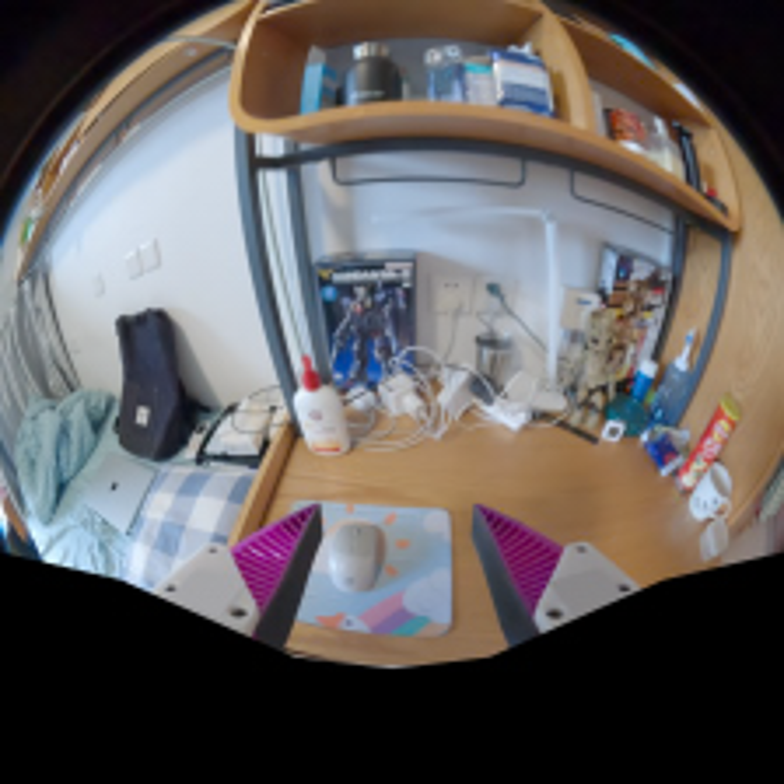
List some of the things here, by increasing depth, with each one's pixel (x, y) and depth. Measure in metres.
- pastel mouse pad: [411, 596], 0.345 m
- white computer mouse: [355, 551], 0.374 m
- white bottle with red pump: [320, 414], 0.490 m
- robot model kit box: [365, 299], 0.562 m
- black backpack: [155, 414], 0.727 m

